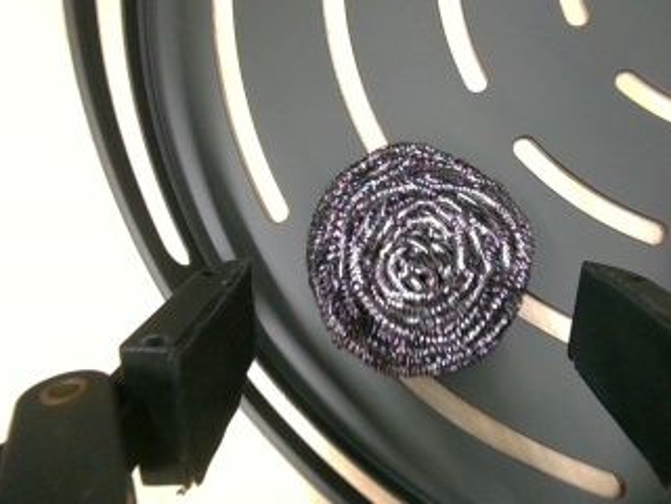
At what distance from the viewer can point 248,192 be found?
0.520ft

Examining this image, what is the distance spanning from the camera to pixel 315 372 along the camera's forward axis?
150 millimetres

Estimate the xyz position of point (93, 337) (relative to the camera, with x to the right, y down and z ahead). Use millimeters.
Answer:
(-84, 30, 164)

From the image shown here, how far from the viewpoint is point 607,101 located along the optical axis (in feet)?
0.47

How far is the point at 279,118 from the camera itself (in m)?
0.16

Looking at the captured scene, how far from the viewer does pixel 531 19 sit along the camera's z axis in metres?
0.15

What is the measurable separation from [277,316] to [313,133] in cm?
6.3

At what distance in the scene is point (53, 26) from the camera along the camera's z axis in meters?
0.18

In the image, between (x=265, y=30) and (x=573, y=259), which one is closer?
(x=573, y=259)

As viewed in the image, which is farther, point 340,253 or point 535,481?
point 535,481

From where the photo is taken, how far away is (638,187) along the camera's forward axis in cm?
13.9

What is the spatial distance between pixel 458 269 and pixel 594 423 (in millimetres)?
76

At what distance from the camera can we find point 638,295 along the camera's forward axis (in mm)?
76

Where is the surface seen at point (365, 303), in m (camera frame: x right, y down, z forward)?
(0.008, 0.013, 0.113)

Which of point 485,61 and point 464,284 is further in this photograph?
point 485,61

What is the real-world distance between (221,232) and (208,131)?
36 mm

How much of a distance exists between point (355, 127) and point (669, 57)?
0.347ft
